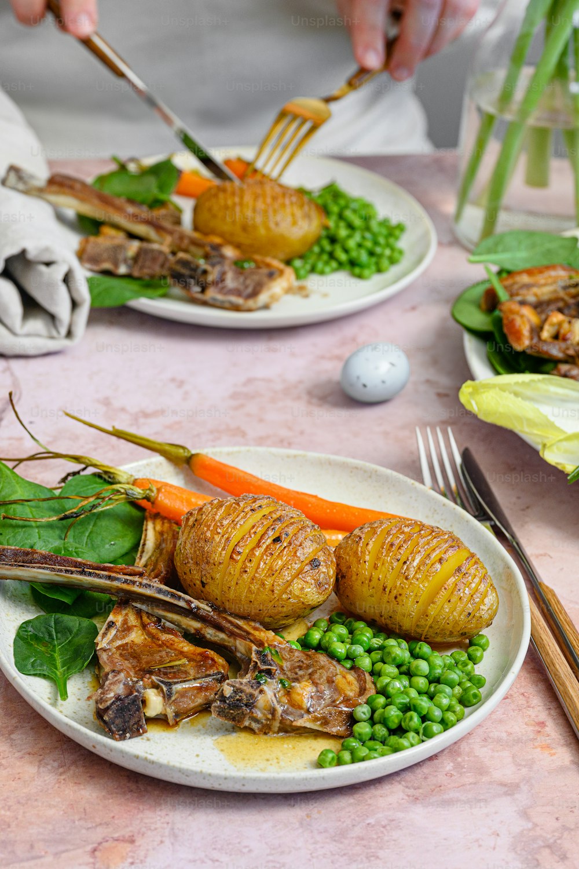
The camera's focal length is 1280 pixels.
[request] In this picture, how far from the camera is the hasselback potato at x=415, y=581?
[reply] Depth: 56.7 cm.
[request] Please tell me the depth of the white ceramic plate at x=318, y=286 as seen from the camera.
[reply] It's roughly 85.1 cm from the lens.
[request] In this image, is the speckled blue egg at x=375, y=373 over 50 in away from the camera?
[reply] No.
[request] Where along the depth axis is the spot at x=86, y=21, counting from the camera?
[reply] About 82.5 cm.
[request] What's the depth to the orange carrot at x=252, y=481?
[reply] Approximately 64.2 cm.
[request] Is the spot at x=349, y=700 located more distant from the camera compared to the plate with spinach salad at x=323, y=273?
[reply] No.
